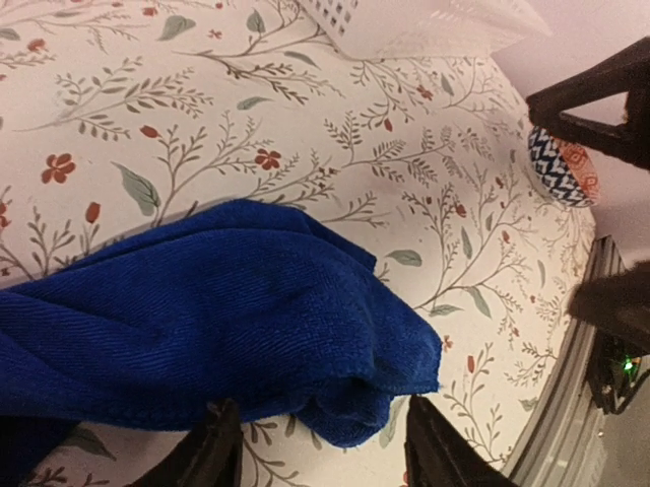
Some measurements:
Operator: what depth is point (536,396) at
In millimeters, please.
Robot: 209 mm
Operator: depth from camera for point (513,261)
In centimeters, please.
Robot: 24.9 cm
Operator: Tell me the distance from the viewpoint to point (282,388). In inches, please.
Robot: 3.8 in
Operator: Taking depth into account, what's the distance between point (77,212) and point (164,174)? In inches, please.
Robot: 1.7 in
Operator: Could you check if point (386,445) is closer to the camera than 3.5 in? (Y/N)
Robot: N
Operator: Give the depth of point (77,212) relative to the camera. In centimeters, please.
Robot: 12.1 cm
